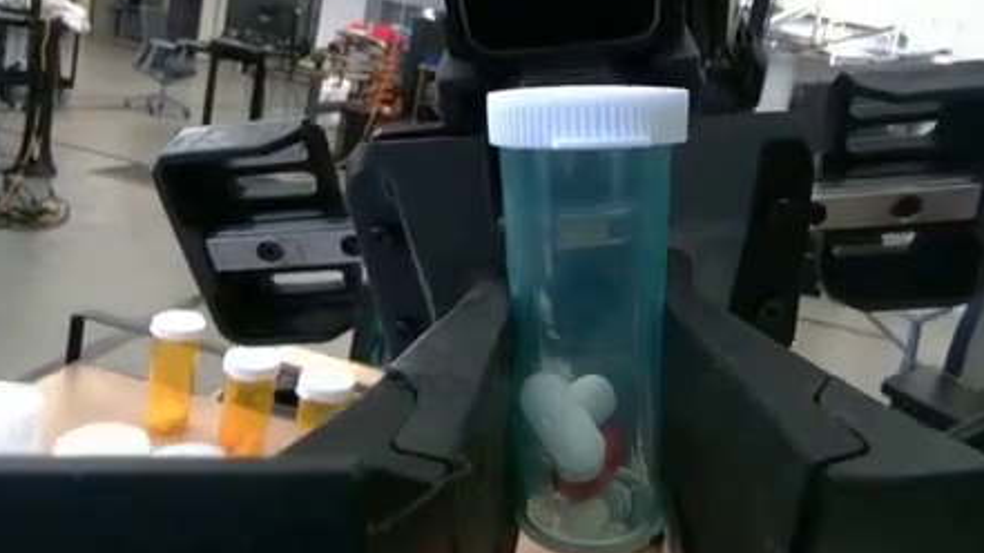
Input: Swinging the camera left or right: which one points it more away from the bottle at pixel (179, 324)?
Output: right
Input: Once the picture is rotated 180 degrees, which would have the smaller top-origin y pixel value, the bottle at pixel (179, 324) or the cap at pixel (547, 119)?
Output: the bottle
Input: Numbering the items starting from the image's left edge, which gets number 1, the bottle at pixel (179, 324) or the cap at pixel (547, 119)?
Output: the bottle
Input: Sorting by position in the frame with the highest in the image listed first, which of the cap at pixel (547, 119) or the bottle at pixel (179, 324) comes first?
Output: the cap
